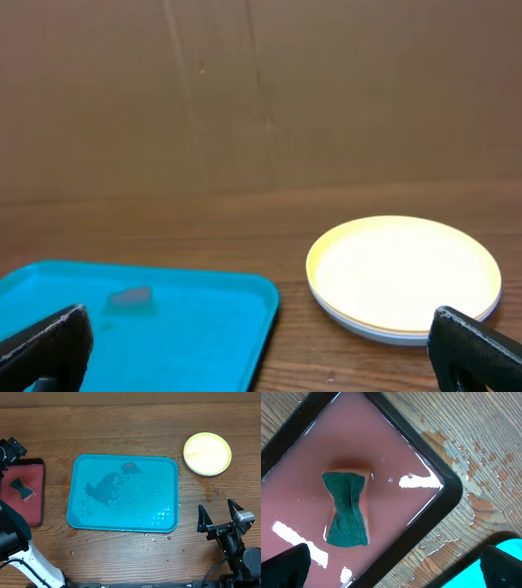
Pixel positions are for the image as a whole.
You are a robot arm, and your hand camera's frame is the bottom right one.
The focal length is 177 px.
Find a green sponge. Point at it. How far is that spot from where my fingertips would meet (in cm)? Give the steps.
Where the fingertips would meet: pixel (394, 552), depth ≈ 9.5 cm
Green sponge: pixel (347, 509), depth ≈ 19.8 cm
Forward = object depth − fingertip depth = 19.8 − 9.5 = 10.3 cm
Right of the fingertips ≈ -5.3 cm
Down from the fingertips ≈ -1.2 cm
Distance = √(forward² + right² + down²) = √(10.3² + (-5.3)² + (-1.2)²) = 11.6 cm
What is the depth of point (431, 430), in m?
0.22
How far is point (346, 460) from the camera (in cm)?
21.0
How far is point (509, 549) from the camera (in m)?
0.27
